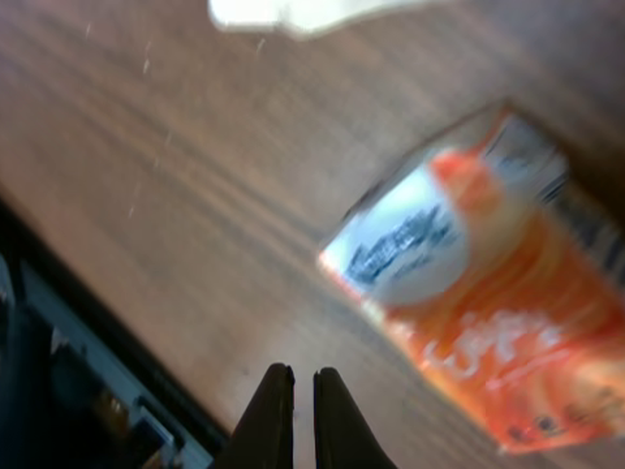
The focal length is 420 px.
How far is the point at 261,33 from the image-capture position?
12.1 cm

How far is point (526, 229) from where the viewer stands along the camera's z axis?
0.08 meters

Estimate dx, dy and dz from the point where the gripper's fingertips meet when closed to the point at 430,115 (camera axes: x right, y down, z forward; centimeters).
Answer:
(2.9, -6.4, 1.0)

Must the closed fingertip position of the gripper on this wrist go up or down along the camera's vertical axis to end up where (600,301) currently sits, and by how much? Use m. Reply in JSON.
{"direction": "up", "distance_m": 0.022}

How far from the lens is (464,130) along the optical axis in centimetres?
10.2

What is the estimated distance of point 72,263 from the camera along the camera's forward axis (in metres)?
0.30

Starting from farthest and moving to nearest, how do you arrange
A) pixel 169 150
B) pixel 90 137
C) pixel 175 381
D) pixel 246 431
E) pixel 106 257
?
pixel 175 381
pixel 106 257
pixel 90 137
pixel 169 150
pixel 246 431

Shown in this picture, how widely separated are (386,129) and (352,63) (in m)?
0.02

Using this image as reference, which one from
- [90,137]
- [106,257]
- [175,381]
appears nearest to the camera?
[90,137]

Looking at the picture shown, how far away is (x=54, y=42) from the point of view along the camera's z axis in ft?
0.60

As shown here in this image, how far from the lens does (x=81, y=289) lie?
31.7cm

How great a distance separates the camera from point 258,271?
0.583 feet

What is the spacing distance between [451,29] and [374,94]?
24 millimetres

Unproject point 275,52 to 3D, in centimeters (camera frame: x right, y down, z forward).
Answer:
(-1.1, -5.3, 12.2)

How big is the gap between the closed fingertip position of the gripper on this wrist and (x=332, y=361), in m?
0.09

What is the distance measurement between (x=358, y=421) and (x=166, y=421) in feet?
0.88

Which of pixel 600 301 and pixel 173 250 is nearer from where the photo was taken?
pixel 600 301

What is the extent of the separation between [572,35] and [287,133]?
79 mm

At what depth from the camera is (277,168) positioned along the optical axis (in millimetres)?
143

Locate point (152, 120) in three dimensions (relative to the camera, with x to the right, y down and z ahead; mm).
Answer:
(-64, -46, 170)

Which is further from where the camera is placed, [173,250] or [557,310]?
[173,250]

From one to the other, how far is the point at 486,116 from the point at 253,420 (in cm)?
8.1

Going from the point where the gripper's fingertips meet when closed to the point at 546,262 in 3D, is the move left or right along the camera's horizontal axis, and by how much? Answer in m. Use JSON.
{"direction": "right", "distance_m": 0.043}

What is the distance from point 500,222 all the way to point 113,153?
0.590 feet

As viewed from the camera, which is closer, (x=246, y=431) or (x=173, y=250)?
(x=246, y=431)

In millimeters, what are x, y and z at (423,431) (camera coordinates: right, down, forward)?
(44, 78, 166)

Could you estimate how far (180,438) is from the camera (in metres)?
0.29
